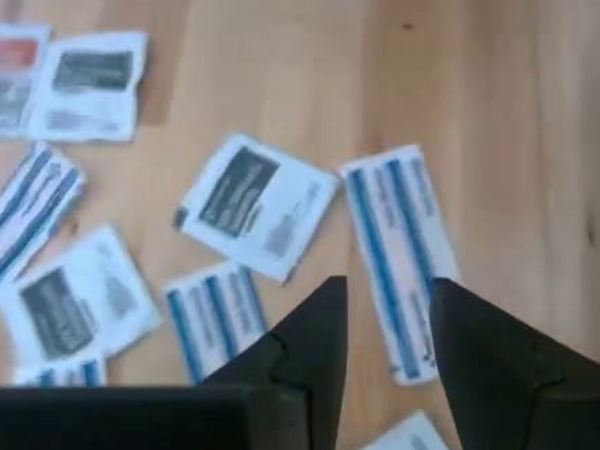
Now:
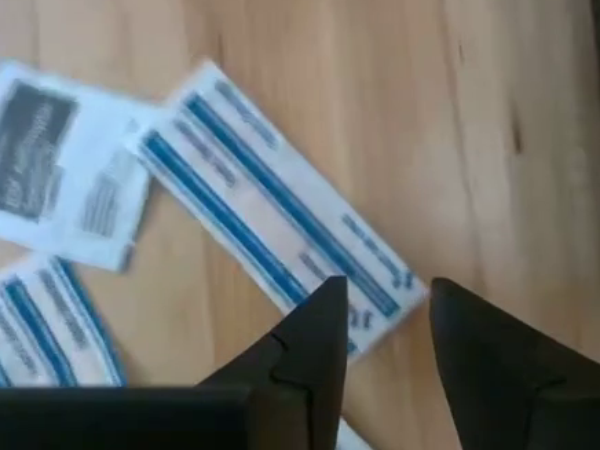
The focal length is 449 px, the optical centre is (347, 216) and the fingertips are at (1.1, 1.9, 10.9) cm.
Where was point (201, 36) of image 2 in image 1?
[367, 134]
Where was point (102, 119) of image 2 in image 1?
[294, 177]
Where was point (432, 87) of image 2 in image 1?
[528, 190]
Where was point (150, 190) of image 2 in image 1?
[315, 231]
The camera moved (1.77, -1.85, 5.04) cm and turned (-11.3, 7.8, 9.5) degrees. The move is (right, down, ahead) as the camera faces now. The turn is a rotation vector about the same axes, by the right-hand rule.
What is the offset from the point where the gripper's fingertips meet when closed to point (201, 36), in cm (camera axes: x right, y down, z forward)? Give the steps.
Same point in image 1: (367, 134)
Lens distortion: small
Without the rotation = (367, 134) rotated by (11.3, -7.8, -9.5) degrees = (283, 40)
Parallax in x = 283 - 201 = 82 px
Pixels from centre = 283 - 347 = -64 px
Depth = (focal length * move right - pixels from centre * move ahead) / parallax = (449 * 1.77 - (-64) * 5.04) / 82 = (794.73 - (-322.56)) / 82 = 1117.29 / 82 = 13.6 cm
Right of the camera = (x - centre x) * depth / focal length = (201 - 347) * 13.6 / 449 = -4.4 cm
Down from the camera = (y - centre y) * depth / focal length = (36 - 216) * 13.6 / 449 = -5.5 cm
From the fingertips = (right, down, depth) - fingertips = (-4.4, -5.5, 13.6) - (1.1, 1.9, 10.9) = (-5.5, -7.4, 2.7) cm
Would the fingertips close on that exact spot? no
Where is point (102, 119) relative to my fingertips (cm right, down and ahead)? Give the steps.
Same point in image 1: (294, 177)
Lens distortion: small
Without the rotation = (294, 177) rotated by (11.3, -7.8, -9.5) degrees = (214, 98)
Parallax in x = 214 - 102 = 112 px
Pixels from centre = 214 - 347 = -133 px
Depth = (focal length * move right - pixels from centre * move ahead) / parallax = (449 * 1.77 - (-133) * 5.04) / 112 = (794.73 - (-670.32)) / 112 = 1465.05 / 112 = 13.1 cm
Right of the camera = (x - centre x) * depth / focal length = (102 - 347) * 13.1 / 449 = -7.1 cm
Down from the camera = (y - centre y) * depth / focal length = (119 - 216) * 13.1 / 449 = -2.8 cm
From the fingertips = (right, down, depth) - fingertips = (-7.1, -2.8, 13.1) - (1.1, 1.9, 10.9) = (-8.2, -4.7, 2.2) cm
Would the fingertips close on that exact spot? no
